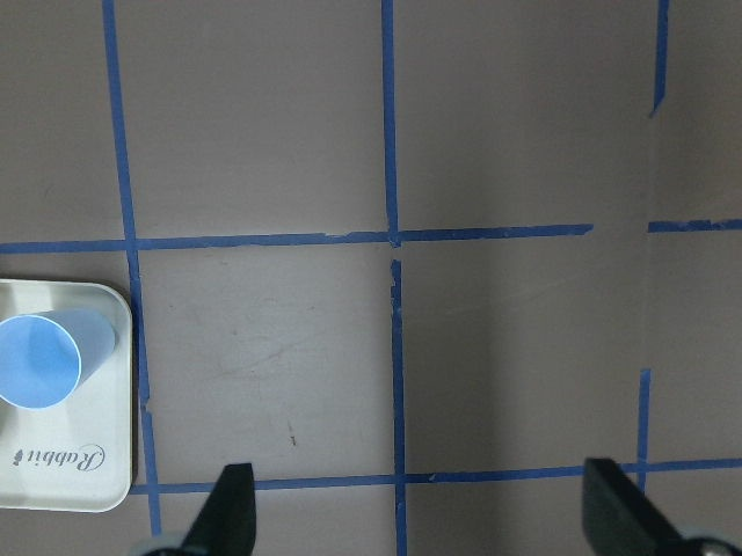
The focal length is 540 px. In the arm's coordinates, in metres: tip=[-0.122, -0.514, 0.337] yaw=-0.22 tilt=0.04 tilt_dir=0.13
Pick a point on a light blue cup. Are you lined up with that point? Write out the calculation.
Light blue cup: at (52, 350)
Where the gripper would land: (377, 304)
Error right in the image ≈ -0.297 m
Error up in the image ≈ -0.033 m
Image right, in the arm's axes = (cos(yaw), sin(yaw)) = (cos(-0.22), sin(-0.22)) = (0.976, -0.218)
Image up, in the arm's axes = (-sin(yaw), cos(yaw)) = (0.218, 0.976)
Move = error right × image right + error up × image up = -0.297 × (0.976, -0.218) + (-0.033) × (0.218, 0.976) = (-0.297, 0.033) m
Target = tip + move = (-0.122, -0.514) + (-0.297, 0.033) = (-0.419, -0.481) m
Distance to move = √((-0.297)² + 0.033²) = 0.299 m
Lined up (within 0.02 m)? 0.299 ≥ 0.02, so no
